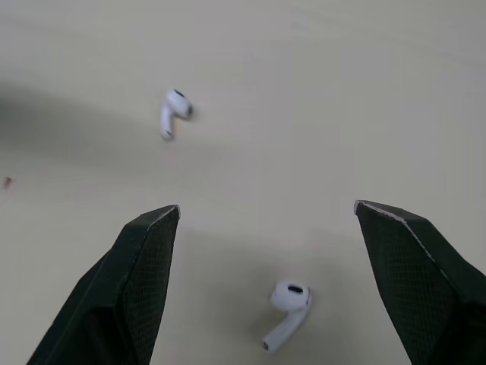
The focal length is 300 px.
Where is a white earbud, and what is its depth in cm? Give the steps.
Position in the image: (291, 296)
Edges: (273, 351), (296, 283)
Span in the image = sqrt((296 - 273)**2 + (351 - 283)**2) = 72 px
Physical span ~ 2.9 cm
Distance = focal length * physical span / span in the image = 300 * 2.9 / 72 = 12.1 cm
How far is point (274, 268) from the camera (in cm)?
13.4
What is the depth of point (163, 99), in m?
0.192
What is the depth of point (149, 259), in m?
0.072
